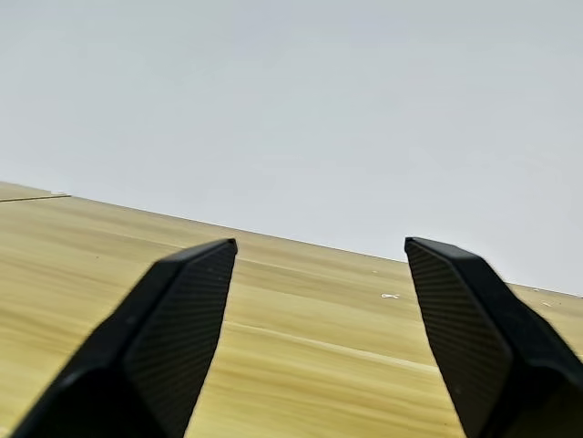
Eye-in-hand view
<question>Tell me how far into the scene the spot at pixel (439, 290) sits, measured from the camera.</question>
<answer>Around 75mm.</answer>
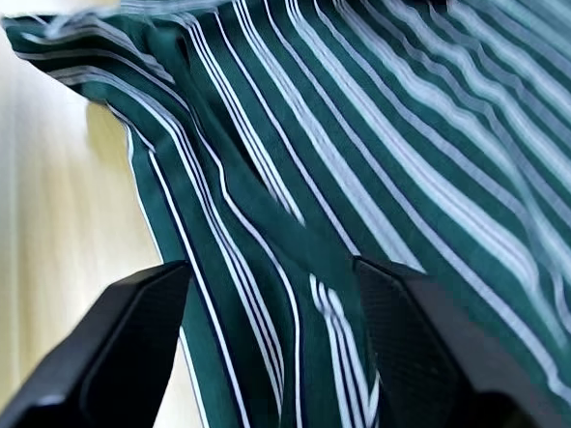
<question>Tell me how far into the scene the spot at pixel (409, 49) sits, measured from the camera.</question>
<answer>Around 202mm.</answer>
